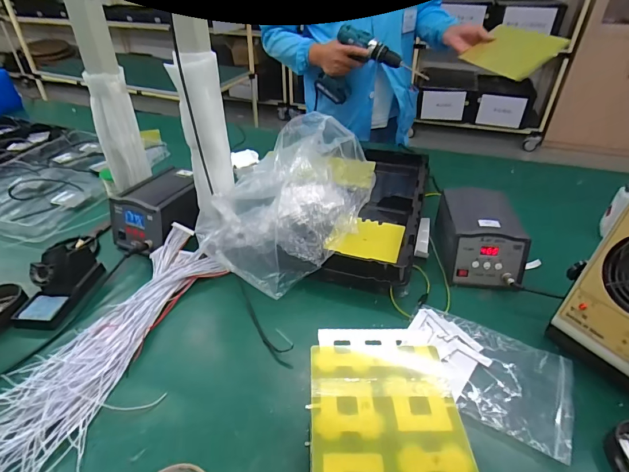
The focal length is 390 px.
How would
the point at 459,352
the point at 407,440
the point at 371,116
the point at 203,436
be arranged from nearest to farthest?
the point at 407,440 → the point at 203,436 → the point at 459,352 → the point at 371,116

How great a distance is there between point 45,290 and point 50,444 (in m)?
0.279

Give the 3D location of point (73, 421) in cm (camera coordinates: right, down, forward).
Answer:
(-30.2, 23.1, 48.2)

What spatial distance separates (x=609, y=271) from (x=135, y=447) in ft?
2.082

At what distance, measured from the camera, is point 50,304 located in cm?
64.4

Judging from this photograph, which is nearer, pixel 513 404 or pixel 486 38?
pixel 513 404

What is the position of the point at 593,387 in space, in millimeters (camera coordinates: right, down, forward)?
(381, 207, 528)

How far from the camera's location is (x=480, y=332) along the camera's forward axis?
604 millimetres

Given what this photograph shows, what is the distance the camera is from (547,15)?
6.670 ft

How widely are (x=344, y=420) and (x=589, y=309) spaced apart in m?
0.389

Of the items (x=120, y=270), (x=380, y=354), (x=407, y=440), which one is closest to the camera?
(x=407, y=440)

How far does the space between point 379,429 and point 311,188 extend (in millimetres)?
437

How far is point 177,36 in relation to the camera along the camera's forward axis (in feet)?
1.857

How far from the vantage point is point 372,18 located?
3.428ft

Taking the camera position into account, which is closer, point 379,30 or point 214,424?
point 214,424

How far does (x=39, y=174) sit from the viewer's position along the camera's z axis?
3.302ft

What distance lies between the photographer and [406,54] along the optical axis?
111.7 cm

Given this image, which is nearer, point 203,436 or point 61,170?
point 203,436

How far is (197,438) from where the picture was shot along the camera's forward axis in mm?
478

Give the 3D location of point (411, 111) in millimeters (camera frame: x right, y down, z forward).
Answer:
(303, -391, 1209)

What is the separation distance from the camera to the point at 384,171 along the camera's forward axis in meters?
0.972

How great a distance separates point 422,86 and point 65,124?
1.983 metres

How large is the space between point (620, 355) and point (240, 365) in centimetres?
54.1
